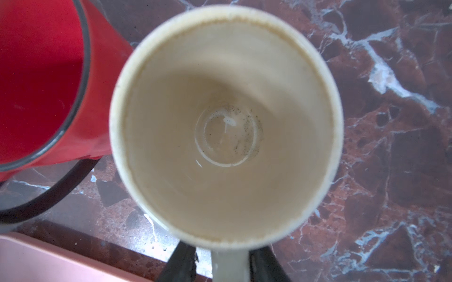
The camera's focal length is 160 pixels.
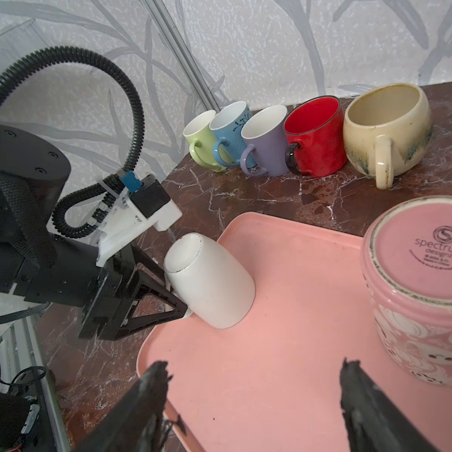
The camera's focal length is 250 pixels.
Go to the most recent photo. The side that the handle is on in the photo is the right.
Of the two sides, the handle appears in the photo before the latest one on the left.
